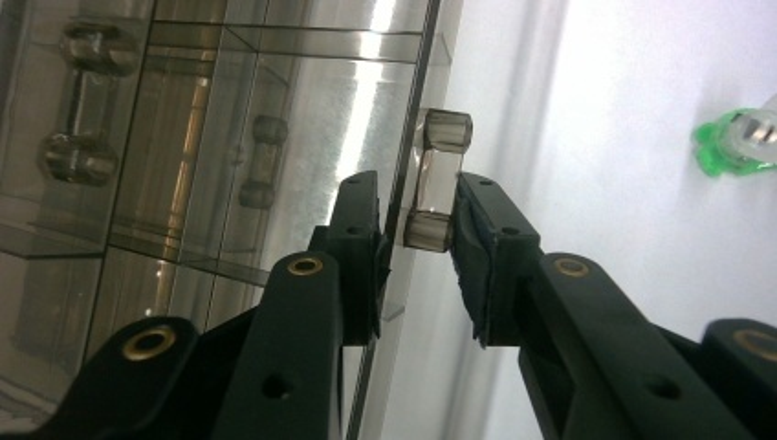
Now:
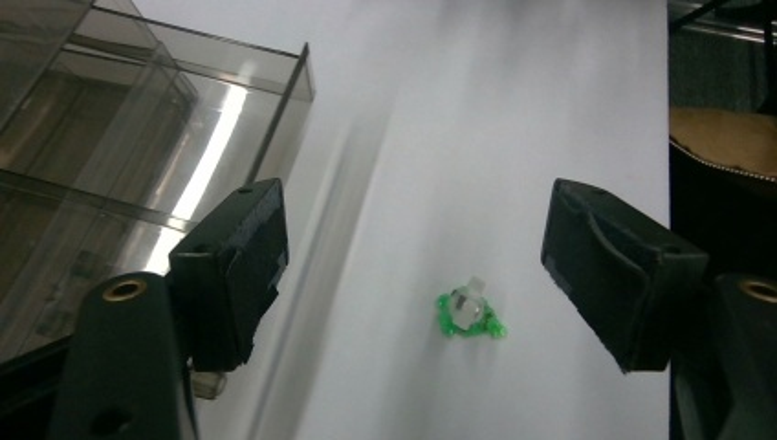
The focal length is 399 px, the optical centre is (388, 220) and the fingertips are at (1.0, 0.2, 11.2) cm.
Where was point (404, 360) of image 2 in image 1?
[651, 208]
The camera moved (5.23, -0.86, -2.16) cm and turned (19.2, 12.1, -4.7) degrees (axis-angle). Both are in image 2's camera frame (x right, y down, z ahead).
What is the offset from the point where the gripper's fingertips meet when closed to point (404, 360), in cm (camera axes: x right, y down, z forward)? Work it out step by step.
In image 1: (651, 208)
Lens distortion: small
Corrected for the turn = (651, 208) rotated by (-19.2, -12.1, 4.7) degrees = (548, 357)
Shift in x = 548 - 404 = 144 px
Pixels from centre = 548 - 388 = 160 px
Depth = (focal length * move right - pixels from centre * move ahead) / shift = (399 * 5.23 - 160 * (-2.16)) / 144 = (2086.77 - (-345.6)) / 144 = 2432.37 / 144 = 16.9 cm
Right of the camera = (x - centre x) * depth / focal length = (404 - 388) * 16.9 / 399 = 0.7 cm
Down from the camera = (y - centre y) * depth / focal length = (360 - 220) * 16.9 / 399 = 5.9 cm
Offset = (right, down, depth) - fingertips = (0.7, 5.9, 16.9) - (1.0, 0.2, 11.2) = (-0.3, 5.7, 5.7) cm
Between the fingers? no
